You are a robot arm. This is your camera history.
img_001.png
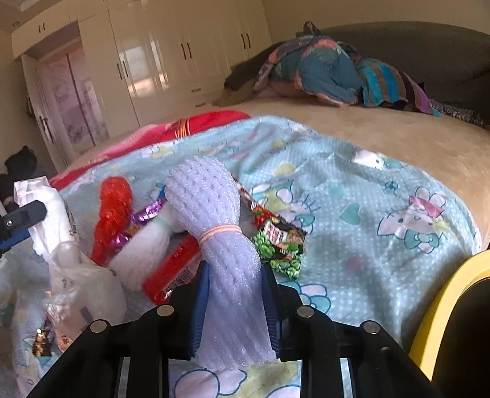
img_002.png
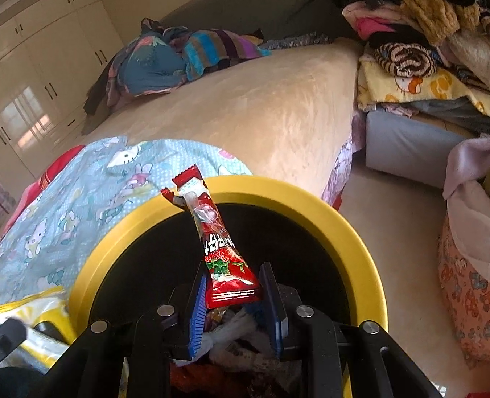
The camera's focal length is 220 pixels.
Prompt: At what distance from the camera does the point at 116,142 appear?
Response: 58.1 centimeters

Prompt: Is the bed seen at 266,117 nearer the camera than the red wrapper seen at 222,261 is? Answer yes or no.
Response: no

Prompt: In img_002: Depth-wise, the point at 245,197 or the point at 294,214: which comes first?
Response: the point at 294,214

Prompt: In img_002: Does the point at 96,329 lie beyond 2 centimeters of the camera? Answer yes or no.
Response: yes

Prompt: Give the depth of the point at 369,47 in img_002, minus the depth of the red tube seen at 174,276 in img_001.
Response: 45.8 centimeters

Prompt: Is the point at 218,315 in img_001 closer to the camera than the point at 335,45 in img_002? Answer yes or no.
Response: yes

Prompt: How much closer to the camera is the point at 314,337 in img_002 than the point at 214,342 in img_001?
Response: 3.4 centimeters

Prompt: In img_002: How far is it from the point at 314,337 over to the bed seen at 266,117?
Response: 39.7 centimeters

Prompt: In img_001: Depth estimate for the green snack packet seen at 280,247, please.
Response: 19.0 centimeters

